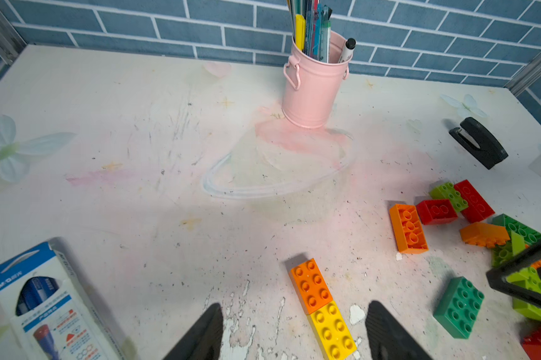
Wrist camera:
(1) State the gripper-frame displacement from the fingertips to the yellow lego brick at [334, 337]. Report lengths in centimeters. Reply in plain English.
Solution: The yellow lego brick at [334, 337] is 4.2 cm right, 14.7 cm down and 6.9 cm forward.
(2) State the gripper-frame displacement from the fingertips to the pink cup at [315, 78]. Report lengths in centimeters. Reply in plain English.
Solution: The pink cup at [315, 78] is 3.0 cm right, 7.8 cm up and 28.2 cm forward.
(3) Would the gripper still be short of the orange brick at [313, 292] after advancing 17 cm in the direction it points?
Solution: no
(4) Work out how far left or right the orange brick at [313, 292] is from the claw. Report lengths in centimeters. Reply in plain English.
Solution: Around 2.1 cm right.
